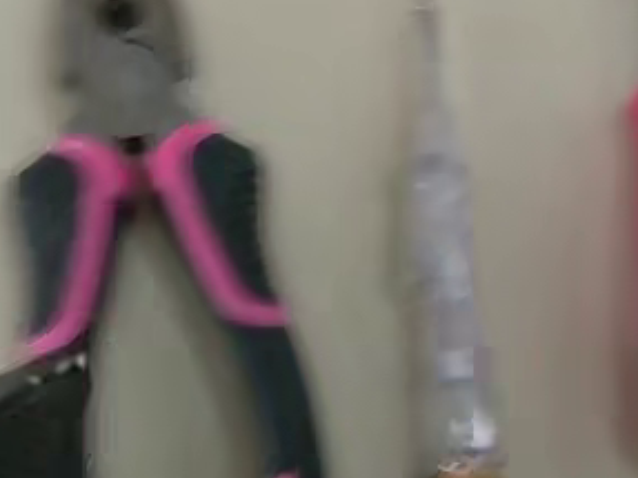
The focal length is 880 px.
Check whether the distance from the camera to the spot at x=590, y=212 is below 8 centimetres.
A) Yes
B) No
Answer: B) No
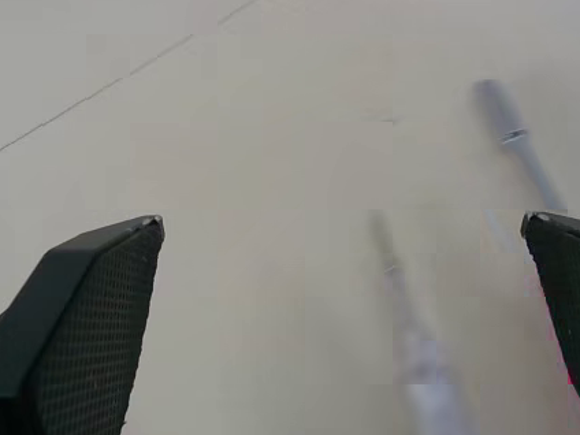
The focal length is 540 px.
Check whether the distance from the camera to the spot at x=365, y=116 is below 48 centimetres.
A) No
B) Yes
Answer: B) Yes
